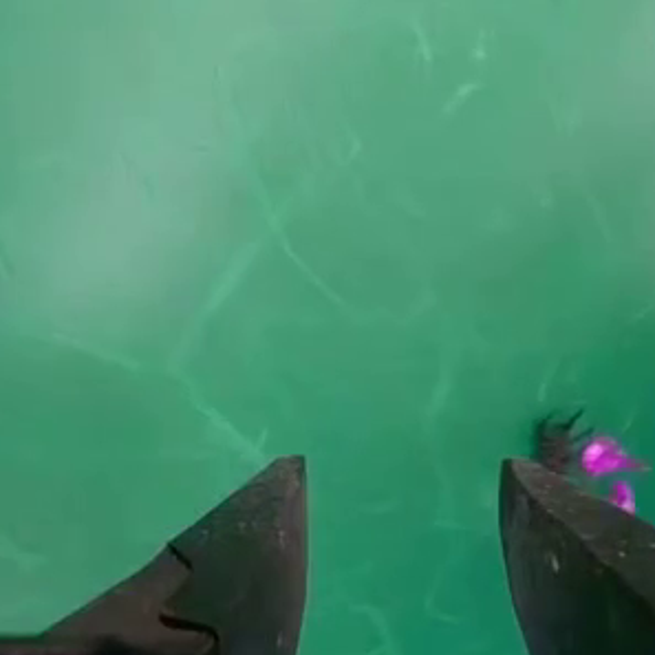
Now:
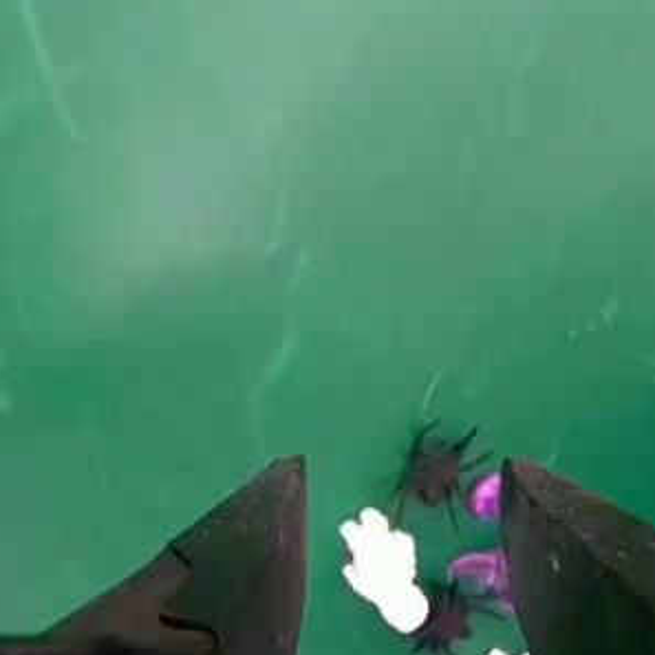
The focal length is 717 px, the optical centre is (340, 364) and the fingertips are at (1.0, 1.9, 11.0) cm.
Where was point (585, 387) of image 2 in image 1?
[648, 358]
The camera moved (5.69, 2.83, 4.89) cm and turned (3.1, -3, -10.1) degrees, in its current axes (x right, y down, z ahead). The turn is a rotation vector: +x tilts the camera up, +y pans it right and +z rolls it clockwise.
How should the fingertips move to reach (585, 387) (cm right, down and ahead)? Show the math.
Match in image 1: (648, 358)
Lens distortion: small
With the camera's turn undone = (648, 358) rotated by (-3.1, 3, 10.1) degrees = (687, 456)
Parallax in x = 687 − 585 = 102 px
Pixels from centre = 687 − 340 = 347 px
Depth = (focal length × move right − pixels from centre × move ahead) ÷ parallax = (717 × 5.69 − 347 × 4.89) ÷ 102 = (4079.73 − 1696.83) ÷ 102 = 2382.9 ÷ 102 = 23.4 cm
Right of the camera = (x − centre x) × depth ÷ focal length = (585 − 340) × 23.4 ÷ 717 = 8.0 cm
Down from the camera = (y − centre y) × depth ÷ focal length = (387 − 364) × 23.4 ÷ 717 = 0.8 cm
Offset = (right, down, depth) − fingertips = (8.0, 0.8, 23.4) − (1.0, 1.9, 11.0) = (7.0, -1.1, 12.4) cm
Between the fingers? no
